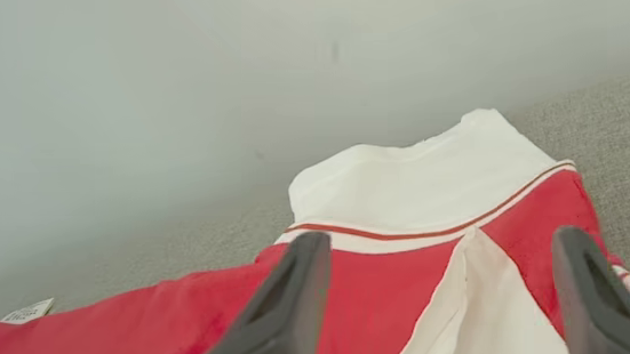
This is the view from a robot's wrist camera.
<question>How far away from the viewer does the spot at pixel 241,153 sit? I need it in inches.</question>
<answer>Roughly 21.3 inches.</answer>
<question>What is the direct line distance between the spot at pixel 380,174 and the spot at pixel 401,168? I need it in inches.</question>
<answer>About 0.5 inches apart.</answer>
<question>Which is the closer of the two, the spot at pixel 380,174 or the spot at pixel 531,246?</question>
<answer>The spot at pixel 531,246 is closest.</answer>
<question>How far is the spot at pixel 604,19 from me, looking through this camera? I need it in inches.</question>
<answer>About 15.1 inches from the camera.</answer>
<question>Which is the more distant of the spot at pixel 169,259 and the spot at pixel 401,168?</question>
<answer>The farther one is the spot at pixel 169,259.</answer>
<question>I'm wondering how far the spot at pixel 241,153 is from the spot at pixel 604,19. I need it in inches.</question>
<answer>Around 12.9 inches, point to point.</answer>
